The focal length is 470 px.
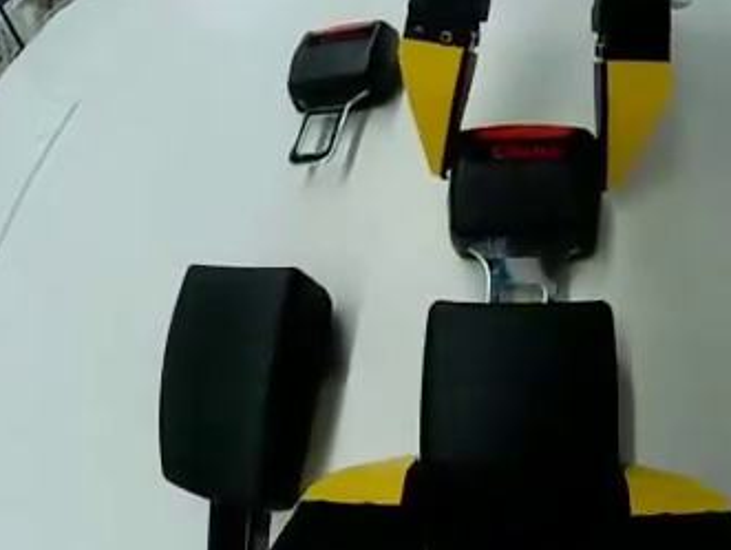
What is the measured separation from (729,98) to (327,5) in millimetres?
264

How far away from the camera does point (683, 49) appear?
0.598 ft

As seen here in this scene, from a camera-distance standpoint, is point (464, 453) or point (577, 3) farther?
point (577, 3)

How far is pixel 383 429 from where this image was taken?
0.483 feet

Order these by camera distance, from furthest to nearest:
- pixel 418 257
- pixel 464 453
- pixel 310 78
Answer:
pixel 310 78
pixel 418 257
pixel 464 453

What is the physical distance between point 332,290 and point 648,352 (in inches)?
4.50

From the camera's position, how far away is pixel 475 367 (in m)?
0.109

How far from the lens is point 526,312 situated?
110 mm

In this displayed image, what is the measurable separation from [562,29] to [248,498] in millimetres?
258

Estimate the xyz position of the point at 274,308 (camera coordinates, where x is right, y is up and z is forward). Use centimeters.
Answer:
(-2.9, -1.0, 14.5)

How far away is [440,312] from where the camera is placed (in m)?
0.119

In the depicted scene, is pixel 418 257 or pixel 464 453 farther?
pixel 418 257

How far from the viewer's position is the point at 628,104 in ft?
0.405

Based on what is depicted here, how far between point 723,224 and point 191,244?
23.1cm

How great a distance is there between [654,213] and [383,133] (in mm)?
124

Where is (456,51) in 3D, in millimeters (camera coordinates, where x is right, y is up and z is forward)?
(26, 71, 135)

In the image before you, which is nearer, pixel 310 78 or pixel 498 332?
pixel 498 332

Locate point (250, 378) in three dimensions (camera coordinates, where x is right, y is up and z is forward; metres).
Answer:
(-0.036, -0.031, 0.138)

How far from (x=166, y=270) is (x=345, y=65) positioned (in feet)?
0.418

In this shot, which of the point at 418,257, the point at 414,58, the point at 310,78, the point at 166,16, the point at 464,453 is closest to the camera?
the point at 464,453

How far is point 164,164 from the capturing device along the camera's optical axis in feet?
0.838

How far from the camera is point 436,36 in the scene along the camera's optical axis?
0.444ft

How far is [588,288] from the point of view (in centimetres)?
14.5
